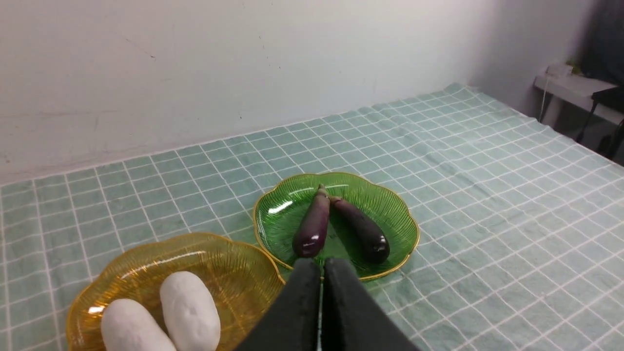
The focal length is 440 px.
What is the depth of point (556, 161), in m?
0.916
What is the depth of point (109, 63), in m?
0.721
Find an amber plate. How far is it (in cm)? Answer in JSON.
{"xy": [232, 266], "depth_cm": 60.6}
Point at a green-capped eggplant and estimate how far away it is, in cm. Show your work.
Position in the image: (308, 240)
Opposite edges: (303, 217), (327, 228)
Size in pixels = sqrt((327 - 303)^2 + (228 - 217)^2) = 26 px
Real size: about 3.9 cm
Depth = focal length * real size / size in pixels = 440 * 3.9 / 26 = 66.0 cm
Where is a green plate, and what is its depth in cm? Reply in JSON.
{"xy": [280, 207], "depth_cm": 70.2}
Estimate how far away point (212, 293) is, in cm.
57.9
